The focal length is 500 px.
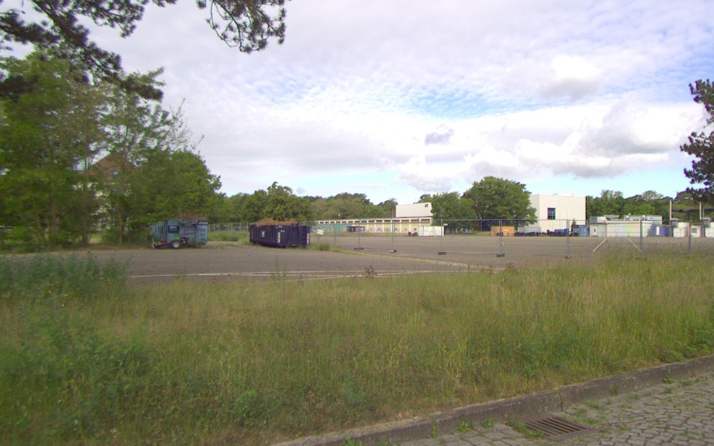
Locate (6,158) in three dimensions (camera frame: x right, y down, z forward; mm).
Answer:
(-17014, -3045, 25155)

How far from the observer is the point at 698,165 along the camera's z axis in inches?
1110

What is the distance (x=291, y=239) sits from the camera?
35.2 meters

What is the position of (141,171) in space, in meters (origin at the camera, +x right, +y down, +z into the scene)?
(-11.53, -2.68, 27.44)

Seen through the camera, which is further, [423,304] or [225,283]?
[225,283]

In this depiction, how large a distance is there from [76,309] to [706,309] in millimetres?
8767

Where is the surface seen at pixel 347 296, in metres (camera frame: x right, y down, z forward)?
(-0.14, 1.14, 8.12)

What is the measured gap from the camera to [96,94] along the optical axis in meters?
26.6

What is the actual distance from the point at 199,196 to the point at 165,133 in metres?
50.9

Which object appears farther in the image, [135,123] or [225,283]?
[135,123]

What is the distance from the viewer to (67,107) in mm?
26651

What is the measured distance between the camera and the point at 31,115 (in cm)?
2639

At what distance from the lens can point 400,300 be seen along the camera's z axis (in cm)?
793

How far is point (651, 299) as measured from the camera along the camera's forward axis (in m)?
6.92

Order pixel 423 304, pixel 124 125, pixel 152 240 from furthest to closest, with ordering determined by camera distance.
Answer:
pixel 152 240
pixel 124 125
pixel 423 304

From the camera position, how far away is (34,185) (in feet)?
88.7

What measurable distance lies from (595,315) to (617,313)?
51 cm

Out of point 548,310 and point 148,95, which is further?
point 148,95

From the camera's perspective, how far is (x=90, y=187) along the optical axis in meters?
32.0

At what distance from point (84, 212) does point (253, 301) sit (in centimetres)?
2812

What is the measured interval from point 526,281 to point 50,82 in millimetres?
26680

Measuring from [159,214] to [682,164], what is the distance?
31.9m

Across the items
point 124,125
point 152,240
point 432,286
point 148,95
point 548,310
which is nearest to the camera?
point 548,310
